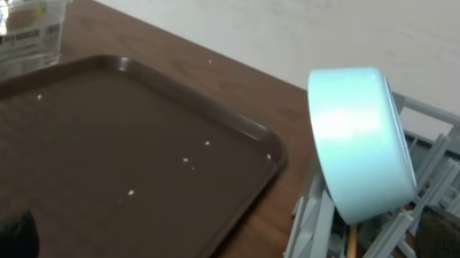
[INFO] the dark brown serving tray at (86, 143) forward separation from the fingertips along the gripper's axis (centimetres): 25
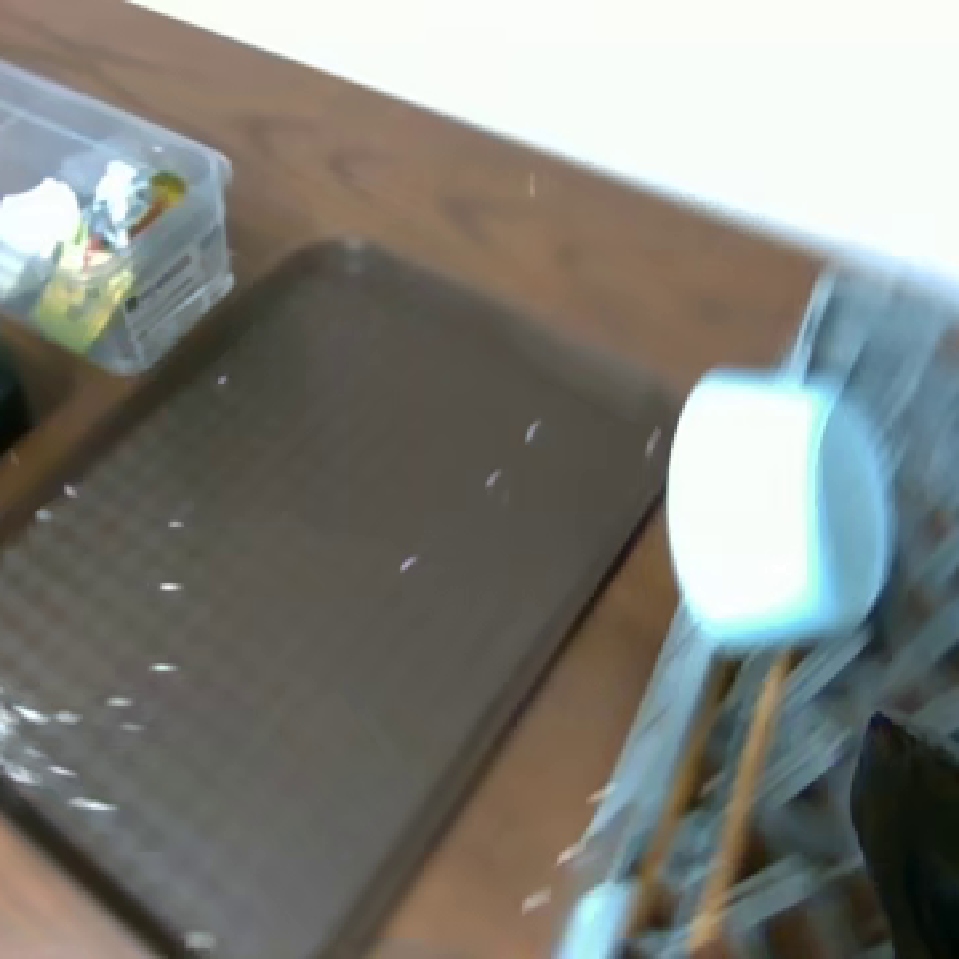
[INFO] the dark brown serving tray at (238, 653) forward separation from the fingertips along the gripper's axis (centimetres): 30
